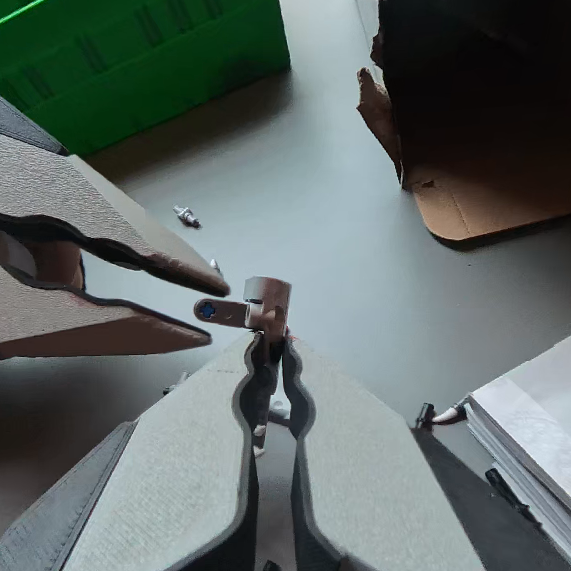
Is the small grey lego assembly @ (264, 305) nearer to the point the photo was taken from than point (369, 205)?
Yep.
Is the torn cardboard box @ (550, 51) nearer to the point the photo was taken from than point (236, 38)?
Yep.
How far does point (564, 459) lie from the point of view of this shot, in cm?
Roughly 13.6 centimeters.
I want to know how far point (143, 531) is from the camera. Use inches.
Roughly 2.5 inches.
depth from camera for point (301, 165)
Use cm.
Roughly 31.6 centimeters.
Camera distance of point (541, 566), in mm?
Roughly 60 millimeters.
